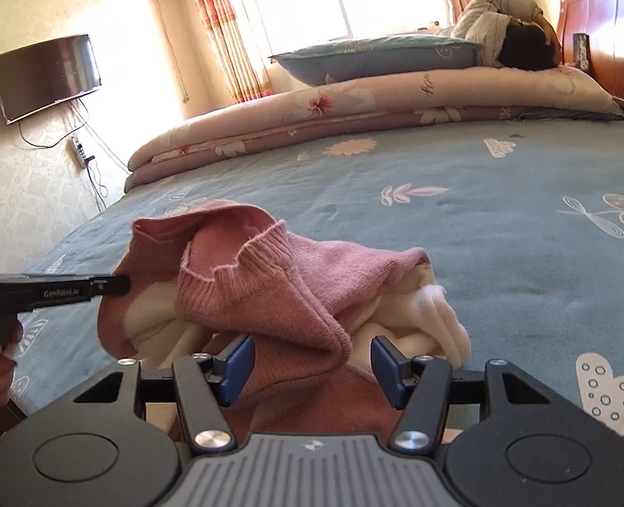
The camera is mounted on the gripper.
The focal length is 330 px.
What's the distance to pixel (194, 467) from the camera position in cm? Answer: 4.7
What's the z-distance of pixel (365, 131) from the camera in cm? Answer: 98.9
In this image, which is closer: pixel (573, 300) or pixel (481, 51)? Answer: pixel (573, 300)
